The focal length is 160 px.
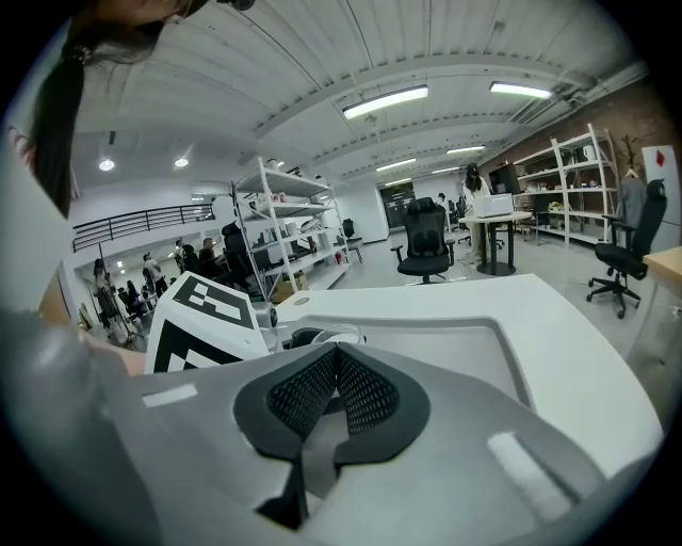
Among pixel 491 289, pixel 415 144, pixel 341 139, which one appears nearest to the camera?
pixel 491 289

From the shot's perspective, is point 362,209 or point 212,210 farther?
point 212,210

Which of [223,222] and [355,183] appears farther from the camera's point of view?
[223,222]

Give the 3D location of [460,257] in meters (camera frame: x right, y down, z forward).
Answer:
(1.602, -0.160, 1.884)

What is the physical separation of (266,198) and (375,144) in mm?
2283

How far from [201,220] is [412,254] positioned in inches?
252.87

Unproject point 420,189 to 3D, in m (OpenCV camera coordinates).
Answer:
(2.110, -2.167, 3.840)

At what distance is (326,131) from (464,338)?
9.055 feet

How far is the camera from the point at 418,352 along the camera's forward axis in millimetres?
156

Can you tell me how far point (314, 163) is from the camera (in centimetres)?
275.8

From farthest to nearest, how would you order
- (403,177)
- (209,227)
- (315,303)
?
(209,227), (403,177), (315,303)

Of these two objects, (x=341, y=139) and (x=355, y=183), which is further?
(x=355, y=183)

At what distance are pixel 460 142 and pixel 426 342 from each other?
15.691ft

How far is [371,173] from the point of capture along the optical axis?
3.574 metres

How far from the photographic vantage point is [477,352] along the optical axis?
0.123 m

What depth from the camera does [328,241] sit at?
2.720 metres

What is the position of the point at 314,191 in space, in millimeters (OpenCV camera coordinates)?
(-419, -1193, 2299)

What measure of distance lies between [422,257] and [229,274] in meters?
1.858

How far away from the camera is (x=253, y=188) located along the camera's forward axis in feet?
4.534

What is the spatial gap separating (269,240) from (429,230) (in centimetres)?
143.3

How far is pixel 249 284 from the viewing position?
2043mm

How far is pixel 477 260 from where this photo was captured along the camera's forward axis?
1.638 meters

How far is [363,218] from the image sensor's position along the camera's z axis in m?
3.877
